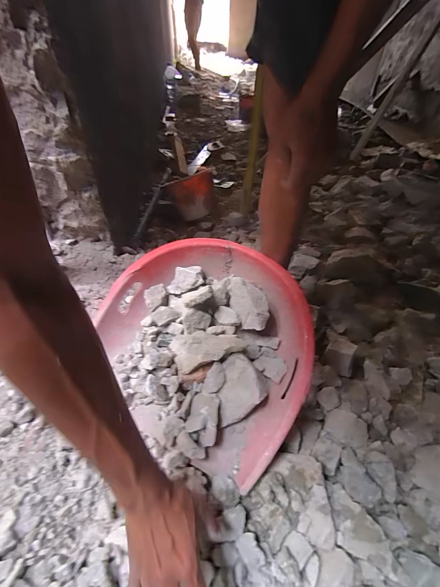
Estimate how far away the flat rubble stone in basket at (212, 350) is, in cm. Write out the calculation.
Endpoints: (177, 370), (244, 342)
Real size ≈ 14.0 cm
Size in pixels = √((244 - 177)² + (370 - 342)²) = 73 px
Focal length ≈ 280 px
Distance from the camera = focal length × real size / size in pixels = 280 × 14.0 / 73 = 53.7 cm
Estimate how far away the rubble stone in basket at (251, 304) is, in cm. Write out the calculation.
Endpoints: (233, 276), (262, 330)
Real size ≈ 13.0 cm
Size in pixels = √((262 - 233)² + (330 - 276)²) = 61 px
Distance from the camera = focal length × real size / size in pixels = 280 × 13.0 / 61 = 59.7 cm
